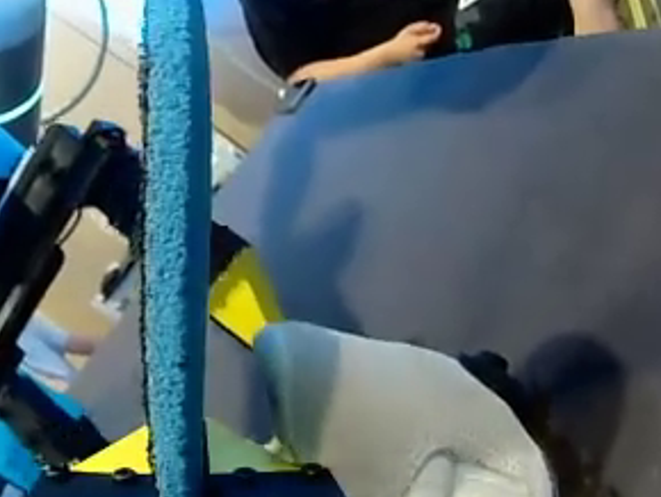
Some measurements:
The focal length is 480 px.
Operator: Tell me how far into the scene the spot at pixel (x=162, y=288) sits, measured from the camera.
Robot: About 6.4 cm.
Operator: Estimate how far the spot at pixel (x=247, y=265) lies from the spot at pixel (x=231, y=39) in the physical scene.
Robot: About 192.0 cm.
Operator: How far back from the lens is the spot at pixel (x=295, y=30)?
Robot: About 110.8 cm.
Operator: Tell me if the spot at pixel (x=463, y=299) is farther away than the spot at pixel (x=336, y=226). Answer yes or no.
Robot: No.
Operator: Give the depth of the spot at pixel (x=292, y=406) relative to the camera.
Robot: About 9.9 cm.
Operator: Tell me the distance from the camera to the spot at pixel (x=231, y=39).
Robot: About 183.0 cm.
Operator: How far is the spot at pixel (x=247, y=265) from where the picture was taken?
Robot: About 15.1 cm.
